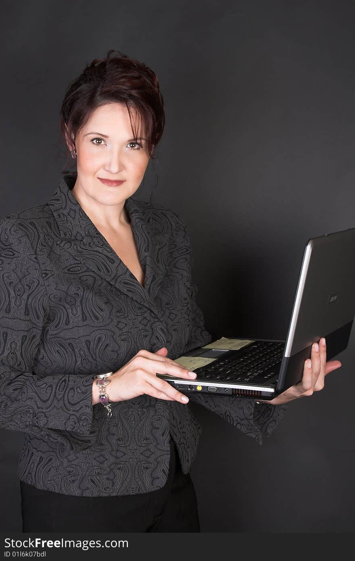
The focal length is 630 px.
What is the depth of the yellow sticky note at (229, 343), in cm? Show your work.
Opposite edges: (203, 347), (254, 340)
Real size ≈ 15.3 cm
Size in the image = sqrt((254 - 203)^2 + (347 - 340)^2) = 51 px
Depth = focal length * real size / size in the image = 630 * 15.3 / 51 = 189.0 cm
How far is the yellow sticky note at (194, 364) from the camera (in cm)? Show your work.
Opposite edges: (174, 360), (213, 361)
Real size ≈ 10.2 cm
Size in the image = sqrt((213 - 174)^2 + (361 - 360)^2) = 39 px
Depth = focal length * real size / size in the image = 630 * 10.2 / 39 = 164.8 cm
